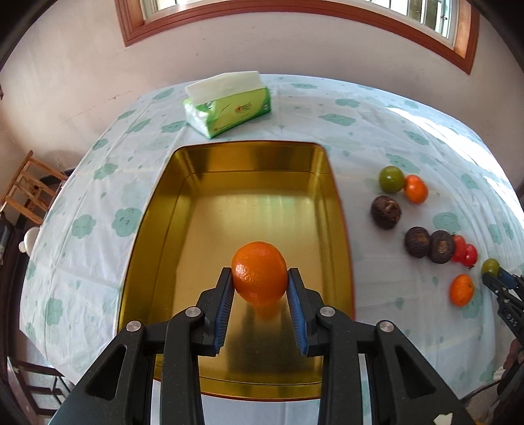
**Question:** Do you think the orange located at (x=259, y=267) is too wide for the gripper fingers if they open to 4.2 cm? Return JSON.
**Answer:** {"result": false}

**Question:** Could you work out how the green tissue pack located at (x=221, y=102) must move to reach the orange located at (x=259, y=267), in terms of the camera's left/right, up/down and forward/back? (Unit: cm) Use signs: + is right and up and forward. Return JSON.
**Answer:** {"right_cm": 6.0, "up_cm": -21.0, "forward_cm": -15.8}

